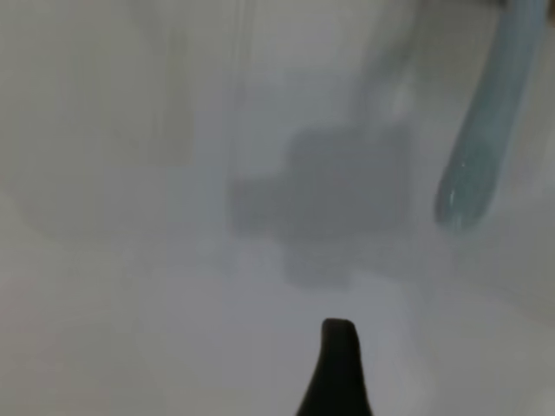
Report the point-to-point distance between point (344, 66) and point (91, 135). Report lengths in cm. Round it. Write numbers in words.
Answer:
Nine centimetres
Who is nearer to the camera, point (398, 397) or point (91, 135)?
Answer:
Point (91, 135)
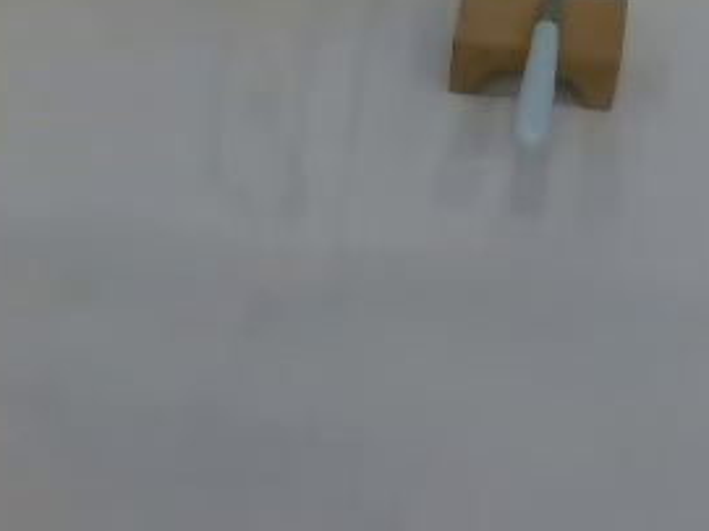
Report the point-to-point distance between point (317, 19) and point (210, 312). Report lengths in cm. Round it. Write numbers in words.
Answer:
Fourteen centimetres
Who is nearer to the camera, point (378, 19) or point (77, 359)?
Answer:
Point (77, 359)
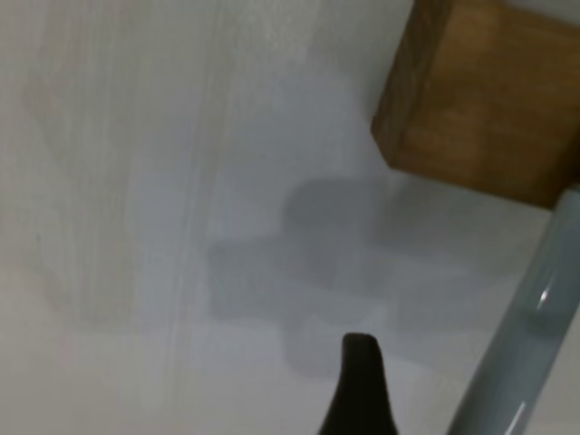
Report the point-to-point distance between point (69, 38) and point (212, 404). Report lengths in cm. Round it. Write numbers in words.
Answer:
Eleven centimetres
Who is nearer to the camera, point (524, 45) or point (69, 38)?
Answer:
Point (524, 45)
